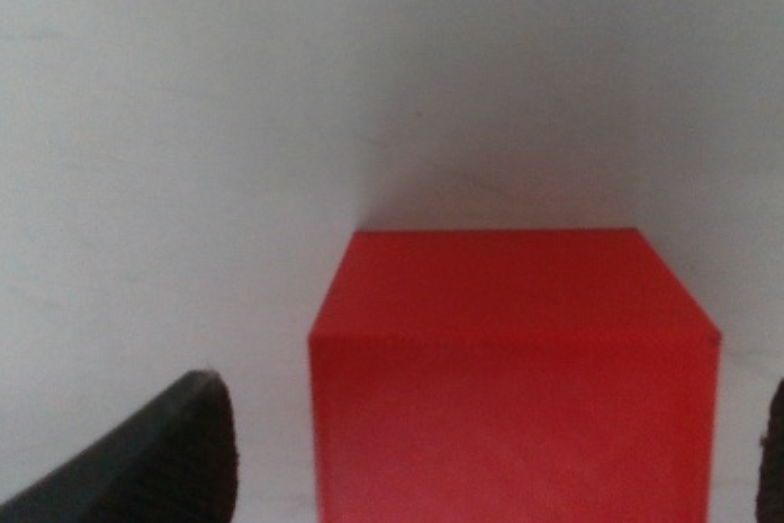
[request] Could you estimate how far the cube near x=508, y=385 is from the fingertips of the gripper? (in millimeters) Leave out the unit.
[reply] 20
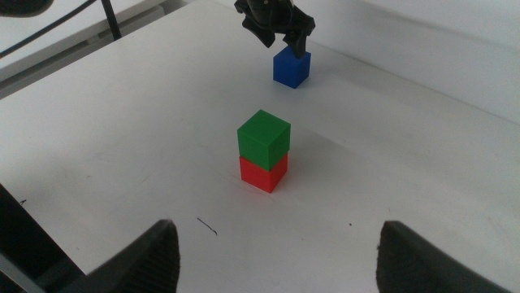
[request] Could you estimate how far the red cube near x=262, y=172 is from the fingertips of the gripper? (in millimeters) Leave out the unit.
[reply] 374
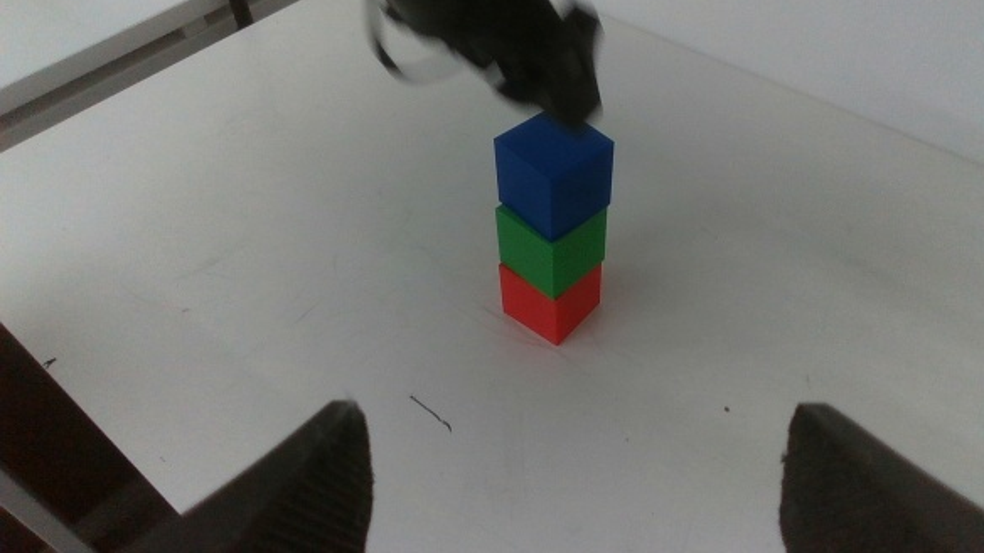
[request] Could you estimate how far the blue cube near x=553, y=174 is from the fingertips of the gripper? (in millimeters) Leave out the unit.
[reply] 298
